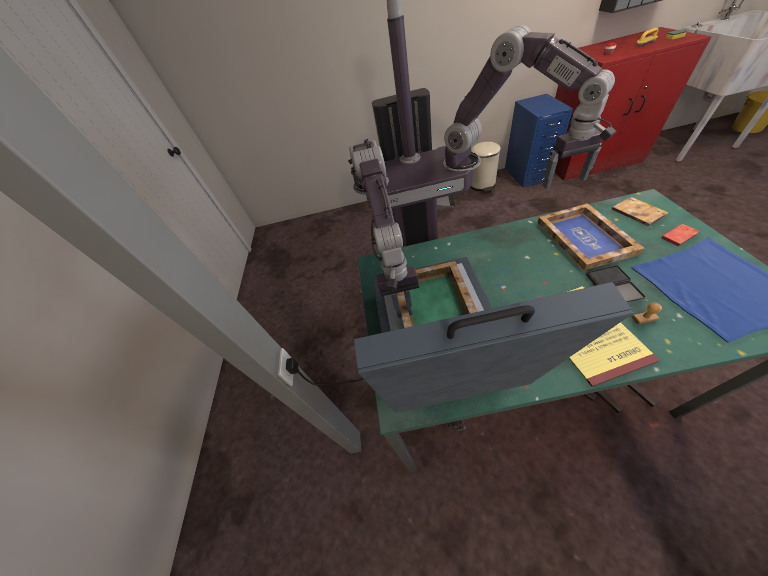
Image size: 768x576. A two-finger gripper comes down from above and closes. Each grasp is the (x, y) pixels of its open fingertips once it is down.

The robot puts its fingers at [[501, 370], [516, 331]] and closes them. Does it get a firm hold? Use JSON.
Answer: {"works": false, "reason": "finger_hits_object"}

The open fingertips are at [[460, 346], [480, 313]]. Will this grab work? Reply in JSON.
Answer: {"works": true}

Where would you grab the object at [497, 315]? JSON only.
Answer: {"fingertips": [[492, 349], [497, 301]]}

